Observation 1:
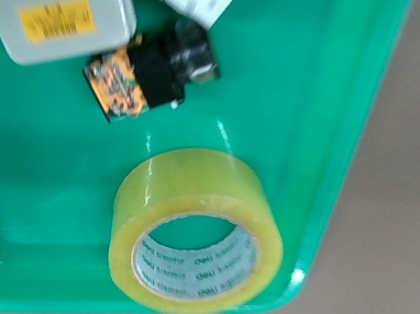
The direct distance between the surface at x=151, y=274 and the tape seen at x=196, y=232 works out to 5.1 cm.
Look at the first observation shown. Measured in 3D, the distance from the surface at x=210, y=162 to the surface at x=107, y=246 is 11.3 cm.
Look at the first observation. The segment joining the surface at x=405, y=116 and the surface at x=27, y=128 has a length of 23.8 cm.
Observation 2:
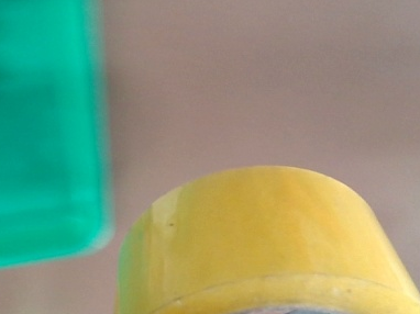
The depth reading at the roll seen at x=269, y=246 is 11.6 cm.
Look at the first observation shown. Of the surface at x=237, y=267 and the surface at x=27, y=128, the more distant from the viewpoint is the surface at x=237, y=267.
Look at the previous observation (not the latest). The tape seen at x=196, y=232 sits 32.1 cm from the camera.
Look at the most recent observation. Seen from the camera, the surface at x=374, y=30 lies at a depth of 43.5 cm.
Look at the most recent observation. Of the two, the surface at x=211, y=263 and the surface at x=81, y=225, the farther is the surface at x=81, y=225.
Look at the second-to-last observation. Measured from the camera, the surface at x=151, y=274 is 28.8 cm away.
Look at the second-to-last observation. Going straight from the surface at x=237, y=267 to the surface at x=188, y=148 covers 9.1 cm.
